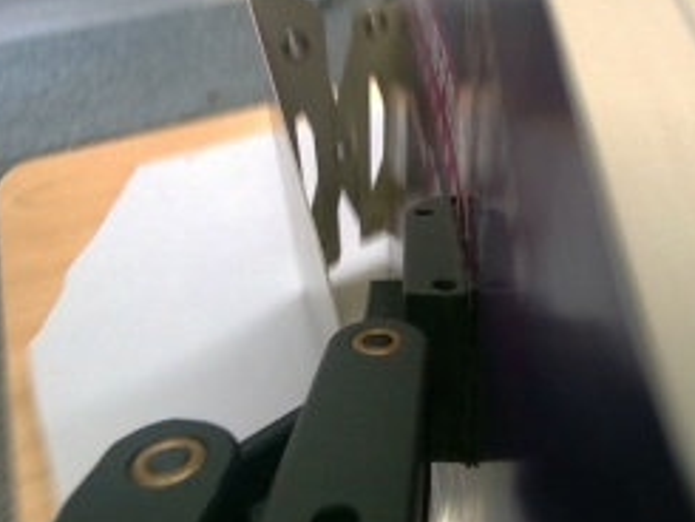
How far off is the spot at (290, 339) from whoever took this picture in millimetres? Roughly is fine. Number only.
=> 322
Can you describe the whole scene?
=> Dark gripper parts with brass-coloured rings reach up from the bottom of the view, next to a glossy dark surface on the right that shows reflections. A flat metal piece with slots stands near the top, and its reflection appears beside it. On the left, a white sheet with angled edges lies on a light wooden surface, with a grey-blue area behind it.
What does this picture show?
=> A dark gripper is up against a shiny dark surface, with a metal piece with cutouts and a white sheet on a wooden surface nearby.
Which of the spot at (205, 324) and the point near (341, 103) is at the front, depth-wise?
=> point near (341, 103)
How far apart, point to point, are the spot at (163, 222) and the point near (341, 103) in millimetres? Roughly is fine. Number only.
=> 173
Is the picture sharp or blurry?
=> Somewhat blurry
